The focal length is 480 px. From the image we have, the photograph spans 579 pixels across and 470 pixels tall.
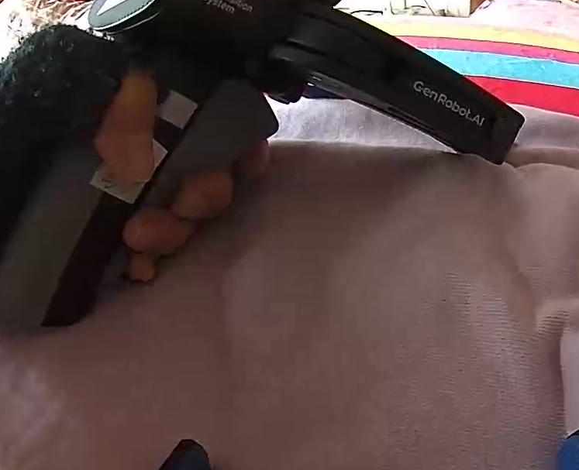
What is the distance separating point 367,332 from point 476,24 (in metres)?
0.430

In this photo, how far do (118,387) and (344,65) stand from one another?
116mm

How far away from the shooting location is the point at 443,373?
4.49 inches

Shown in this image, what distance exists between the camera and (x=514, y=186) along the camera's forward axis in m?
0.157

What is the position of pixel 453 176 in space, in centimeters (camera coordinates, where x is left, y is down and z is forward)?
(-5.9, -2.3, 16.9)

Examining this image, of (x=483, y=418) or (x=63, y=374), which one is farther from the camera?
(x=63, y=374)

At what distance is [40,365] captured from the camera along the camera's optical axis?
0.144 metres

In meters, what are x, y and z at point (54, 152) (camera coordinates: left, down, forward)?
(0.070, -0.026, 0.128)

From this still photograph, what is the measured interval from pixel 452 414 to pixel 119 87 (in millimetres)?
129

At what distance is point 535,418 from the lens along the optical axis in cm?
9.9

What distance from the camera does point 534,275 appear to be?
12.8 cm

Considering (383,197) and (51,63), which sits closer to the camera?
(51,63)

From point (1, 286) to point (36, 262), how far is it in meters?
0.015

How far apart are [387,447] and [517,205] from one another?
0.309 ft

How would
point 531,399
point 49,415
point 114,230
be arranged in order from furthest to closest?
point 114,230 > point 49,415 > point 531,399

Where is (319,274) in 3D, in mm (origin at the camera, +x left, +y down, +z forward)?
(-10, 13, 152)

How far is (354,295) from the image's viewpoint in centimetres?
14.1

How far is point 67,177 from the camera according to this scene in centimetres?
13.5

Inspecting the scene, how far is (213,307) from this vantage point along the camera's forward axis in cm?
15.3

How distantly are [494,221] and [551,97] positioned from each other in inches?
7.90

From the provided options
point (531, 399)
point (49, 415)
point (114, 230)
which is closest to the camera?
point (531, 399)

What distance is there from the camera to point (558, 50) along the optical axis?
36.4cm

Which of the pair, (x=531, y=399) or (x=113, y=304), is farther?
(x=113, y=304)
